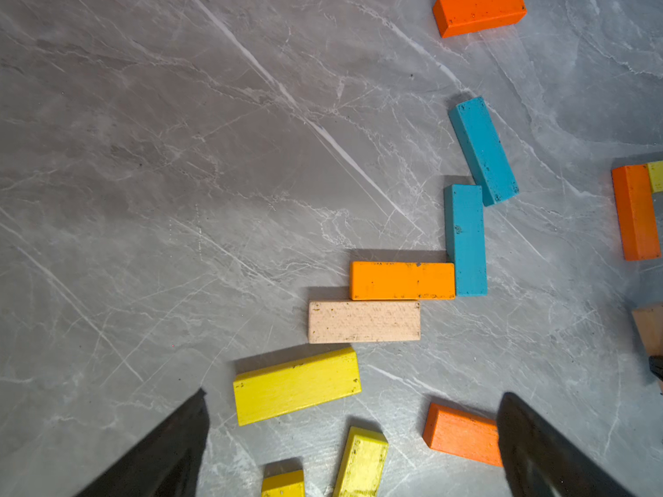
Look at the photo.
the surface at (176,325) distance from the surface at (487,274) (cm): 25
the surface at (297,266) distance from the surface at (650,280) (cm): 36
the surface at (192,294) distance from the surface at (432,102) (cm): 25
